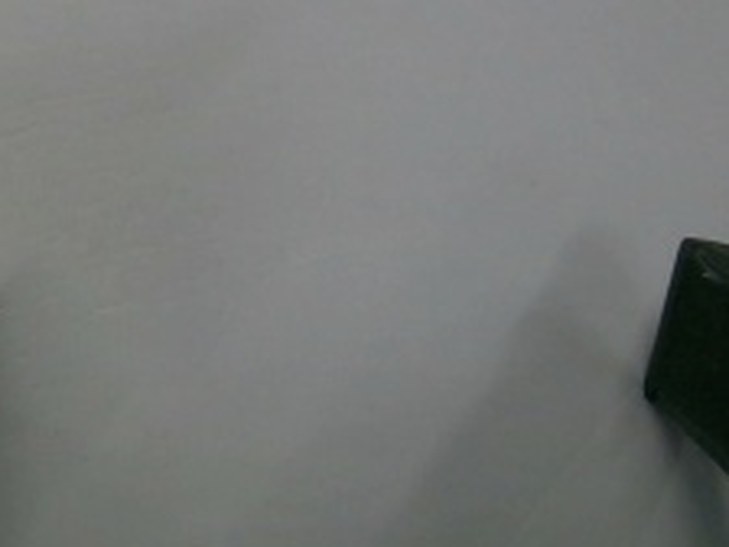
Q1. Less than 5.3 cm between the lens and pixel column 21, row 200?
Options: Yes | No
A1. No

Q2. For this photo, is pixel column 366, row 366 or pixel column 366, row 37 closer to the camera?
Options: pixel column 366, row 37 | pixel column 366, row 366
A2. pixel column 366, row 366

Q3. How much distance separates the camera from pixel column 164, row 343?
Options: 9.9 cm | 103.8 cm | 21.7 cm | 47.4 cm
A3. 9.9 cm

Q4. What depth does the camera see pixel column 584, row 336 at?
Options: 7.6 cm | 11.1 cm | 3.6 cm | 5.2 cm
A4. 11.1 cm

